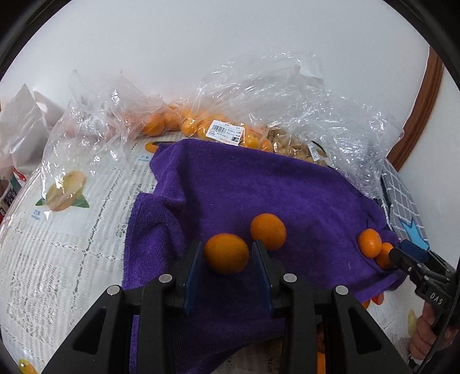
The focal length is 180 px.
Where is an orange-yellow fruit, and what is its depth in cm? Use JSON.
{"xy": [226, 253], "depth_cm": 11.7}
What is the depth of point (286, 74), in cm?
28.6
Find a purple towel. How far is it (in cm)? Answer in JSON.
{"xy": [211, 188], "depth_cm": 20.3}
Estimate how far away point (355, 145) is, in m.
0.275
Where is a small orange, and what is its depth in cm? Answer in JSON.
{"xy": [369, 242], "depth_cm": 17.0}
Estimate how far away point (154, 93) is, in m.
0.305
